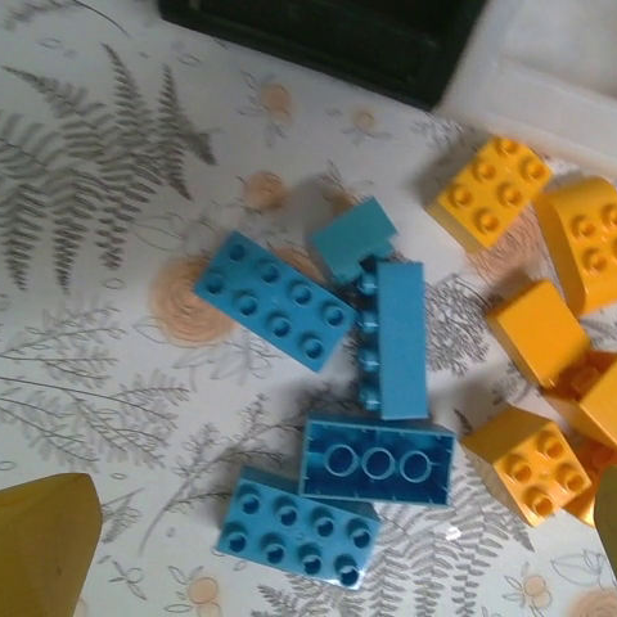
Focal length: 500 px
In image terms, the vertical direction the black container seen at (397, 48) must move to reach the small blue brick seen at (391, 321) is down.
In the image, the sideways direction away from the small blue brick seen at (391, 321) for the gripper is left.
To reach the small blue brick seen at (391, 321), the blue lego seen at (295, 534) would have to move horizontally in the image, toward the right.
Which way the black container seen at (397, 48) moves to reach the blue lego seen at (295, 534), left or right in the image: left.
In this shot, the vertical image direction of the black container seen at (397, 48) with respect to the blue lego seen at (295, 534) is up.
